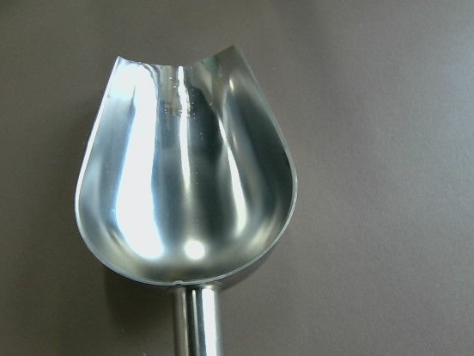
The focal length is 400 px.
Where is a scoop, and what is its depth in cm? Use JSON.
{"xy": [186, 193], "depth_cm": 19.9}
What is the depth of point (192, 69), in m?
0.23
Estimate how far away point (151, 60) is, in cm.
24.5
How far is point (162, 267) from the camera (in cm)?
18.2
